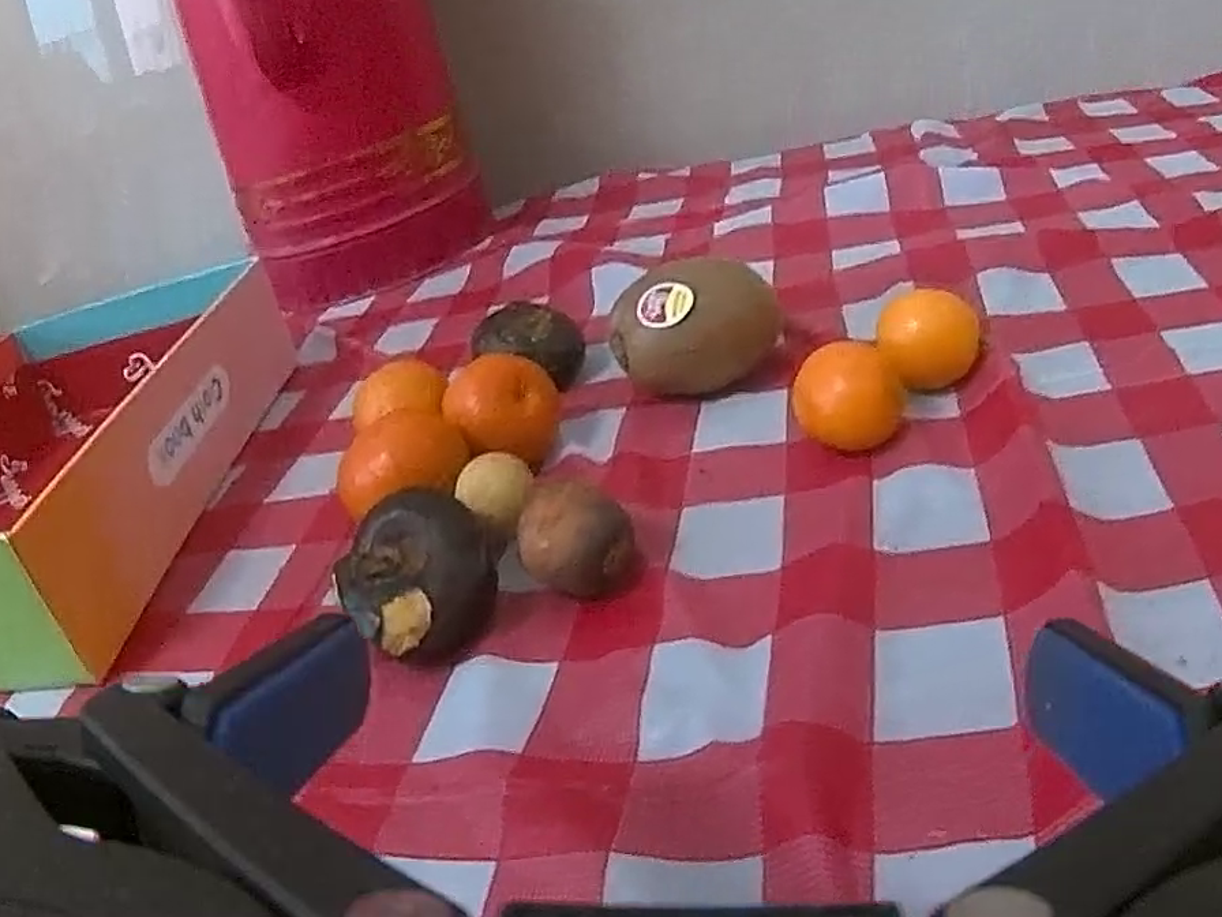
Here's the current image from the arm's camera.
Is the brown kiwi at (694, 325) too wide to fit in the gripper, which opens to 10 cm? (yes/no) No.
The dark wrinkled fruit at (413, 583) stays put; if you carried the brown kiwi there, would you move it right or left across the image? Left.
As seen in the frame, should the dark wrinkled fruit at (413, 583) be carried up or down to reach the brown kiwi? Up.
